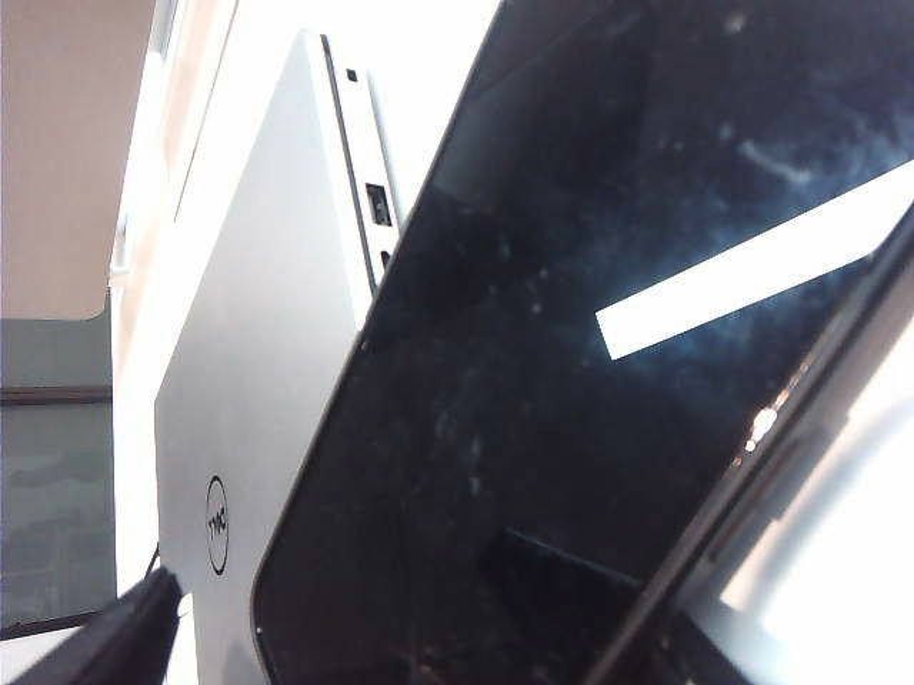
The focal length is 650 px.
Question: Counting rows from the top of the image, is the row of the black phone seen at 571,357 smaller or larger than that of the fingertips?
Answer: The row number is smaller for the black phone seen at 571,357.

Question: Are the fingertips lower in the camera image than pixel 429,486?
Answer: Yes.

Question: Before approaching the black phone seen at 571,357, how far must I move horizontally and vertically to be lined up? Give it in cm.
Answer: The planar move that aligns the end effector with the black phone seen at 571,357 is 2.4 centimetres to the right and 3.2 centimetres up.

